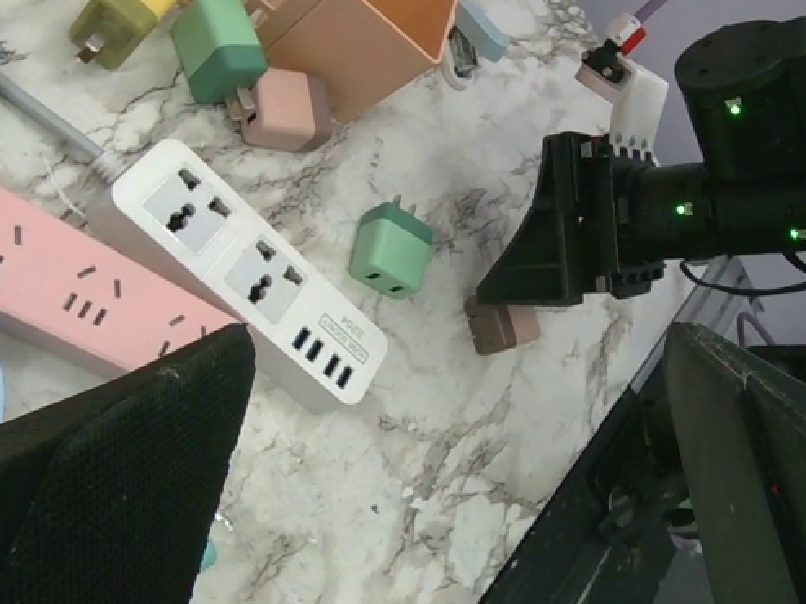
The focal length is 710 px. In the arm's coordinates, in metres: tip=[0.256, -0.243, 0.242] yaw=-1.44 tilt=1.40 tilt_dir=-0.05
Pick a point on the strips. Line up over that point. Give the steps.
Strips: pixel (243, 266)
Going straight down, the gripper lands at: (79, 465)
Offset right in the picture ≈ 0.043 m
Offset up in the picture ≈ 0.094 m
Picture right, in the arm's axes = (cos(yaw), sin(yaw)) = (cos(-1.44), sin(-1.44)) = (0.130, -0.991)
Picture up, in the arm's axes = (-sin(yaw), cos(yaw)) = (0.991, 0.130)
Move = offset right × picture right + offset up × picture up = 0.043 × (0.130, -0.991) + 0.094 × (0.991, 0.130) = (0.099, -0.030) m
New position = tip + move = (0.256, -0.243) + (0.099, -0.030) = (0.355, -0.273) m
Distance to move = √(0.099² + (-0.030)²) = 0.103 m
Lined up before the move (within 0.02 m)? 0.103 ≥ 0.02, so no
